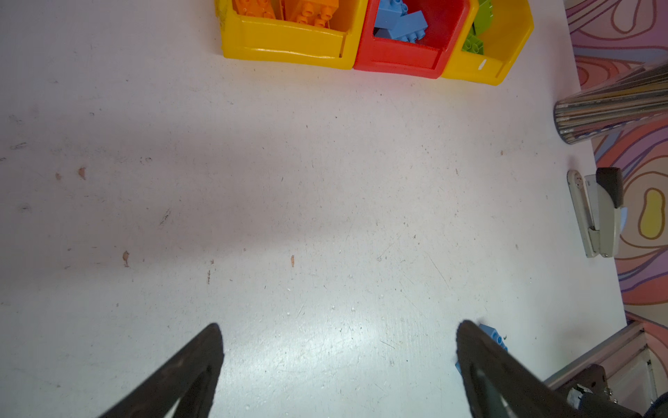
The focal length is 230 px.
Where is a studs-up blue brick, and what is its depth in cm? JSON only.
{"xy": [411, 25], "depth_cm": 26.6}
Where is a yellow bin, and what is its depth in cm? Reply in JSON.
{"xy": [256, 38], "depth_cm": 19.2}
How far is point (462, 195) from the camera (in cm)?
31.6
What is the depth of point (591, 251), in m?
0.423
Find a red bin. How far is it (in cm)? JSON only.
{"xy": [383, 55], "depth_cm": 24.1}
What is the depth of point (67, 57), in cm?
16.9
